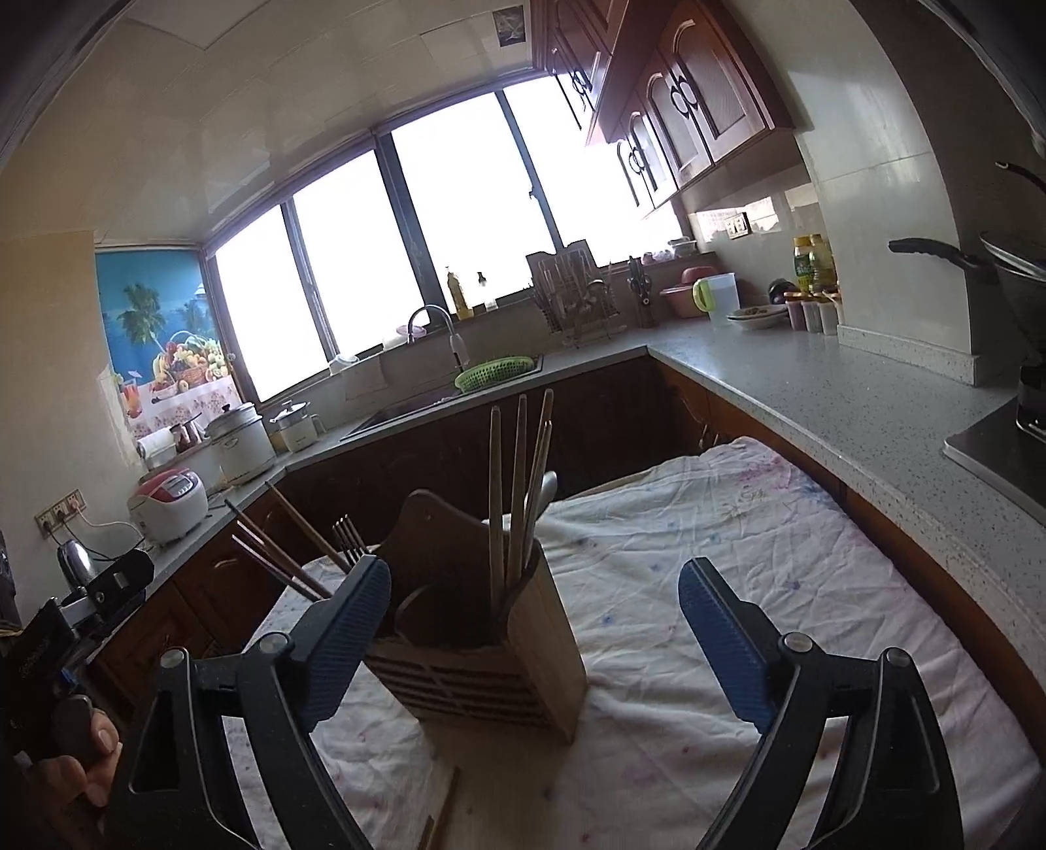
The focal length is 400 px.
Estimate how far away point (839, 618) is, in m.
0.224
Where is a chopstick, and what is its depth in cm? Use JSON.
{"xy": [314, 535], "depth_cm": 26.0}
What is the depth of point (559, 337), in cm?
164.8
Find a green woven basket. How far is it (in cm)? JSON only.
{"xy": [488, 373], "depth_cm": 134.0}
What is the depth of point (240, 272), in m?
1.772
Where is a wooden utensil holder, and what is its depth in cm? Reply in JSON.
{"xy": [528, 680], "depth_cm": 19.9}
